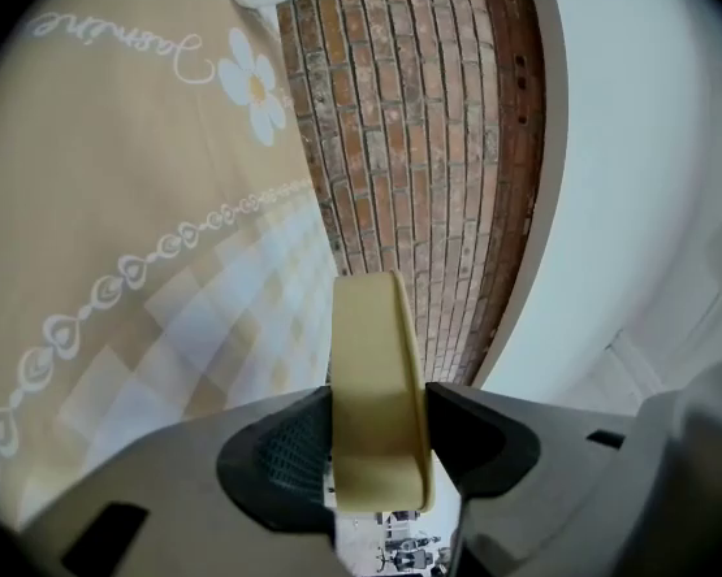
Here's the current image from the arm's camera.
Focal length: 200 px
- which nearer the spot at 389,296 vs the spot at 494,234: spot at 389,296
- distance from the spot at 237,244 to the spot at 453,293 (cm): 81.9
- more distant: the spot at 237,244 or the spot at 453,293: spot at 453,293
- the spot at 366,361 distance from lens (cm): 9.5
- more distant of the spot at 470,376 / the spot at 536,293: spot at 470,376
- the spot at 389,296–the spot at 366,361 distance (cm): 3.8
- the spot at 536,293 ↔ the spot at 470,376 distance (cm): 93.1
